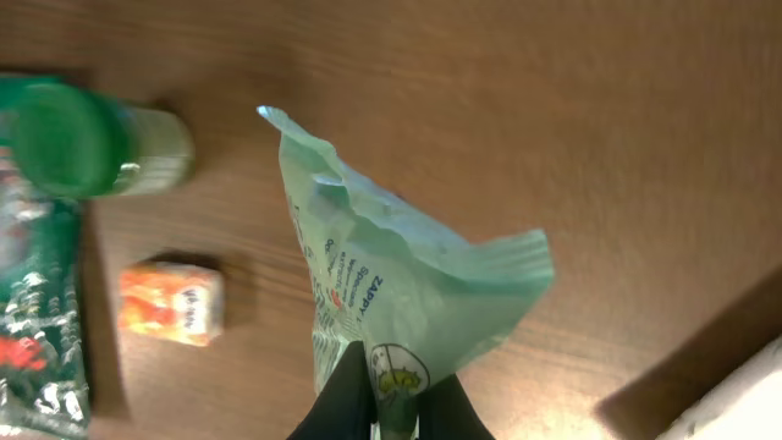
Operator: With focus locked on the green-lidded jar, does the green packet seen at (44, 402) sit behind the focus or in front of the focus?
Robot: behind the focus
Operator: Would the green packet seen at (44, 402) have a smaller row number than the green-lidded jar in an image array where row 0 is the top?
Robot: no
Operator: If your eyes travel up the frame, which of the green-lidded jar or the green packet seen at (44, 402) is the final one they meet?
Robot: the green-lidded jar
